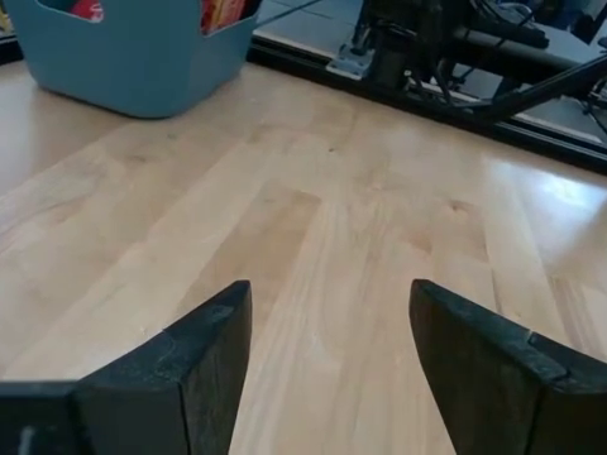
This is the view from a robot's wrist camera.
<question>Depth of the spot at (190, 327) from the viewer?</question>
<answer>Around 3.0 in.</answer>
<question>distance from camera to the spot at (495, 247)?</question>
<answer>Around 13.4 in.</answer>
<question>Is distance camera to the spot at (101, 307) smaller than 3.6 in? (Y/N)</question>
<answer>N.</answer>
<question>Depth reading at the spot at (539, 285)?</question>
<answer>Around 12.3 in.</answer>
<question>How much distance separates the camera from the spot at (146, 192)?</question>
<answer>Around 11.5 in.</answer>
